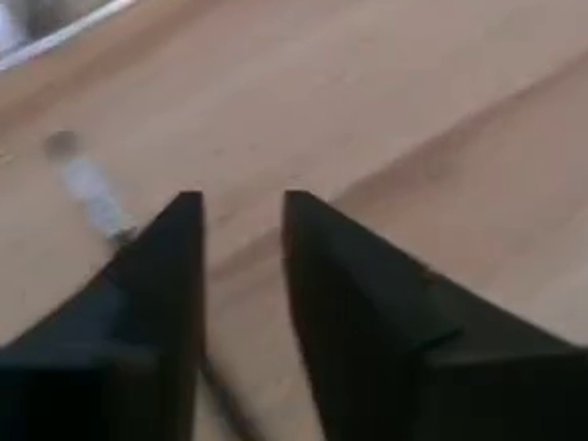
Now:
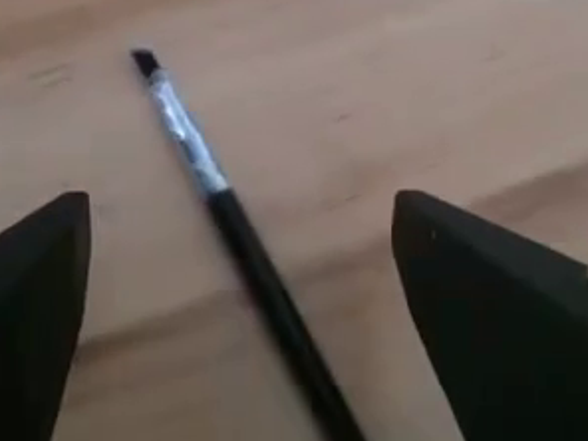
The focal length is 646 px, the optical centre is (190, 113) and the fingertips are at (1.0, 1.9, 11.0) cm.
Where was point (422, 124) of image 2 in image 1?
[284, 144]
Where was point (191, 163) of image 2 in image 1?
[103, 213]
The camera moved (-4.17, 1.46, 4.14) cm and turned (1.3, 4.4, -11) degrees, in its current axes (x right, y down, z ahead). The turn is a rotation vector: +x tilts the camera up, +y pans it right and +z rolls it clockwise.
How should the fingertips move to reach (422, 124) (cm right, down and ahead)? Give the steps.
In image 1: (284, 144)
Lens distortion: small
With the camera's turn undone = (284, 144) rotated by (-1.3, -4.4, 11) degrees = (225, 171)
Disparity in x = 225 − 422 = -197 px
Pixels from centre = 225 − 190 = 35 px
Depth = (focal length × move right − pixels from centre × move ahead) / disparity = (646 × (-4.17) − 35 × 4.14) / (-197) = (-2693.82 − 144.9) / (-197) = -2838.72 / (-197) = 14.4 cm
Right of the camera = (x − centre x) × depth / focal length = (422 − 190) × 14.4 / 646 = 5.2 cm
Down from the camera = (y − centre y) × depth / focal length = (124 − 113) × 14.4 / 646 = 0.2 cm
From the fingertips = (right, down, depth) − fingertips = (5.2, 0.2, 14.4) − (1.0, 1.9, 11.0) = (4.2, -1.7, 3.4) cm
Between the fingers? no
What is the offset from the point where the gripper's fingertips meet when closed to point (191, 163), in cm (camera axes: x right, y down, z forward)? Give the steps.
In image 1: (103, 213)
Lens distortion: small
With the camera's turn undone = (103, 213) rotated by (-1.3, -4.4, 11) degrees = (32, 206)
Disparity in x = 32 − 191 = -159 px
Pixels from centre = 32 − 190 = -158 px
Depth = (focal length × move right − pixels from centre × move ahead) / disparity = (646 × (-4.17) − (-158) × 4.14) / (-159) = (-2693.82 − (-654.12)) / (-159) = -2039.7 / (-159) = 12.8 cm
Right of the camera = (x − centre x) × depth / focal length = (191 − 190) × 12.8 / 646 = 0.0 cm
Down from the camera = (y − centre y) × depth / focal length = (163 − 113) × 12.8 / 646 = 1.0 cm
From the fingertips = (right, down, depth) − fingertips = (0.0, 1.0, 12.8) − (1.0, 1.9, 11.0) = (-1.0, -0.9, 1.8) cm
Between the fingers? no
